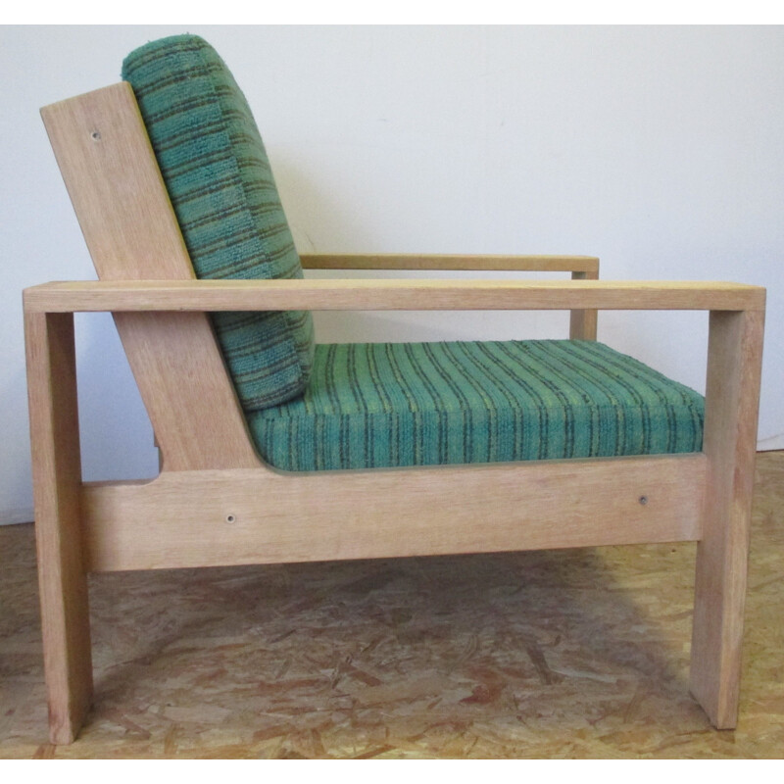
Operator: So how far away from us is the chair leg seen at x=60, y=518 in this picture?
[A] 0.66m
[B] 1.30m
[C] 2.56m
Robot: B
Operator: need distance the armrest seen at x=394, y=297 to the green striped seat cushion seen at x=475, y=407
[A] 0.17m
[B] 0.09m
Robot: A
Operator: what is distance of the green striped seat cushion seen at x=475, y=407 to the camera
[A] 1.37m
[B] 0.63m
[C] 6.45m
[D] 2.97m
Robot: A
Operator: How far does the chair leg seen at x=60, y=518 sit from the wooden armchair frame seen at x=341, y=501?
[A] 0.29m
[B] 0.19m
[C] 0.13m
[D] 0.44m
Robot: A
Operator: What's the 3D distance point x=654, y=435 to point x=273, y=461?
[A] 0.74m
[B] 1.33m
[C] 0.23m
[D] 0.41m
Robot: D
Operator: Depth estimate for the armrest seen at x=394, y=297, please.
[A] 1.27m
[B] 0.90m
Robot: A
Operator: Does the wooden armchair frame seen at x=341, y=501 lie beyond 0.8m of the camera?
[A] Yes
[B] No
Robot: A
